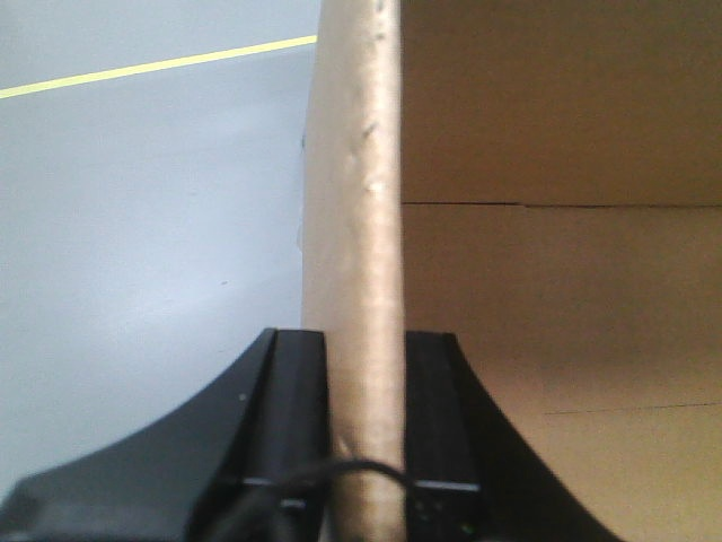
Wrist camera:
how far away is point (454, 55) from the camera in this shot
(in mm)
188 mm.
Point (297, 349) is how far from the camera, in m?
0.10 m.
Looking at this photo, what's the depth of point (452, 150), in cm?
28 cm.
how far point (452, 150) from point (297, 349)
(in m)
0.20 m.
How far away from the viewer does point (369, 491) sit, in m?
0.08 m.
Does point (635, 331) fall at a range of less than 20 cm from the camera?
No.
